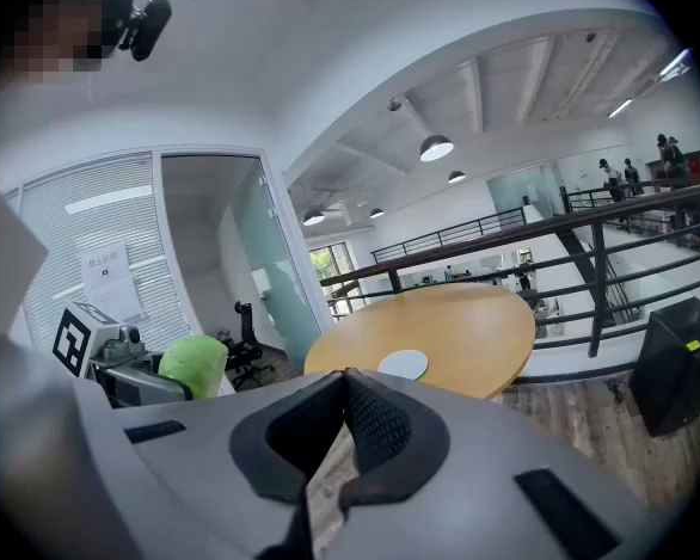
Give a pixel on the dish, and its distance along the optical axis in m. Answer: (403, 363), 0.52 meters
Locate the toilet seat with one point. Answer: I don't see any toilet seat in this image.
